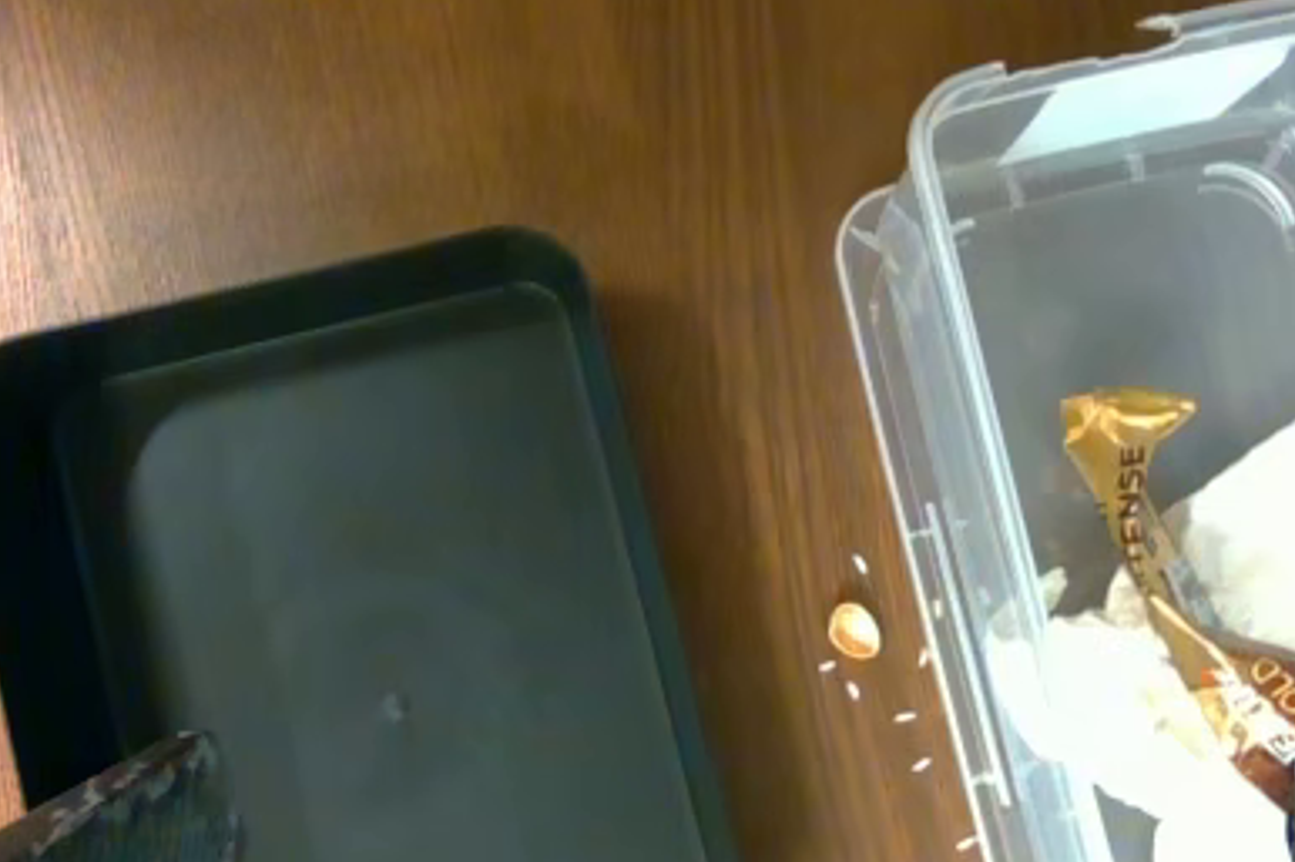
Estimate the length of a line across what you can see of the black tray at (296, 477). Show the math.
Physical size ≈ 19.1 cm
Edges: (14, 754), (665, 604)
Size in pixels = √((665 - 14)² + (754 - 604)²) = 668 px
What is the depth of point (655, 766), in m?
0.36
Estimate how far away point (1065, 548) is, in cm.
38.4
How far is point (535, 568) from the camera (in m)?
0.36
